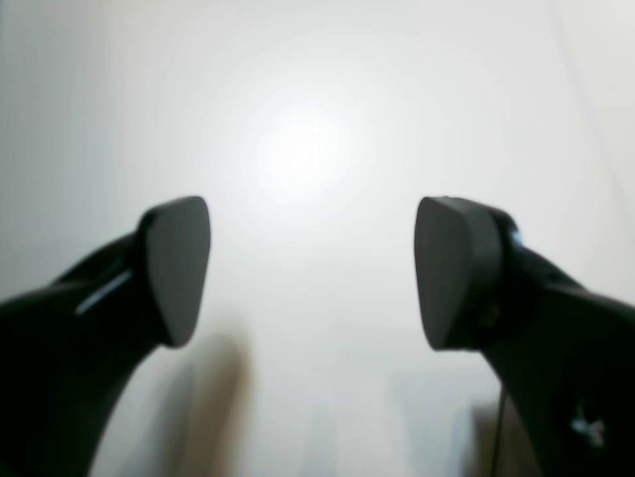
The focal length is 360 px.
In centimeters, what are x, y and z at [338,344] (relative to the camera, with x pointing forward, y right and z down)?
(20.4, 1.2, 6.1)

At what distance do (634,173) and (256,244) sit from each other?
14.81 inches

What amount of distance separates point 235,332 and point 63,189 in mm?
107

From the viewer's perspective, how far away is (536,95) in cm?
31.0

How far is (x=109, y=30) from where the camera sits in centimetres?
19.1

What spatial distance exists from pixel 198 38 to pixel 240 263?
0.133 meters

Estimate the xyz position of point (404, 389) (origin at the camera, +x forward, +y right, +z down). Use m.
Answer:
(0.214, 0.052, 0.090)

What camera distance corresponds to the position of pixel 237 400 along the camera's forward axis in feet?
0.587

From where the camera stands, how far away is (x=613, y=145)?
0.339m

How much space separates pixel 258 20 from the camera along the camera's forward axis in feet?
0.738

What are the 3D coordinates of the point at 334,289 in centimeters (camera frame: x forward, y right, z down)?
(21.0, 1.0, 3.0)

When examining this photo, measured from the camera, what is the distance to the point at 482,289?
7.2 centimetres

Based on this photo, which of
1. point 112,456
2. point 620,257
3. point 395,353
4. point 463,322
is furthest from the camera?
point 620,257

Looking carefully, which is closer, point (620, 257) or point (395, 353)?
point (395, 353)

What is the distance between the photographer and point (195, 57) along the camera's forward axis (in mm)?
206

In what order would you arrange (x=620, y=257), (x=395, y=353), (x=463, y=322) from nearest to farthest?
(x=463, y=322) < (x=395, y=353) < (x=620, y=257)

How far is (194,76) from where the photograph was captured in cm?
20.4

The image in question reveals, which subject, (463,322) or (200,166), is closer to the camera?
(463,322)

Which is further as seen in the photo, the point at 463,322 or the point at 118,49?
the point at 118,49

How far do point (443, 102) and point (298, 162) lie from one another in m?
0.130

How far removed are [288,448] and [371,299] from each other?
0.092m

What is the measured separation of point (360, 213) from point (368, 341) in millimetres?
77

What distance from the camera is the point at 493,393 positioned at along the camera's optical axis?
240 mm
